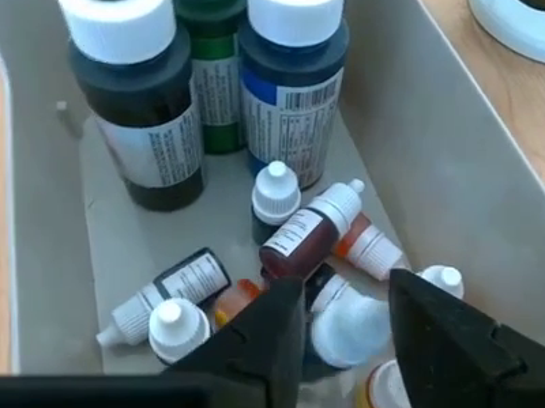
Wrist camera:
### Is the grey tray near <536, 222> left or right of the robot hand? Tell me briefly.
The grey tray near <536, 222>? right.

